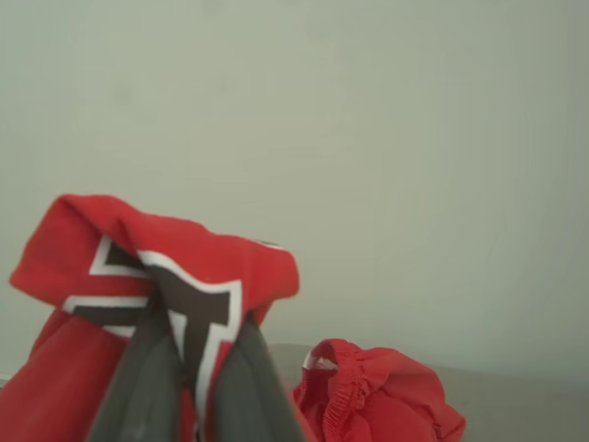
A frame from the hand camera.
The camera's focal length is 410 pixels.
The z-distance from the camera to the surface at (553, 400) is 57 cm.
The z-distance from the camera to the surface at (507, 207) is 68 cm.
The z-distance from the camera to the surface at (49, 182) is 59 cm.
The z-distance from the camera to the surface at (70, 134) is 58 cm.
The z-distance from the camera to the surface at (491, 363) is 75 cm.
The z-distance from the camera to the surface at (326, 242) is 67 cm.
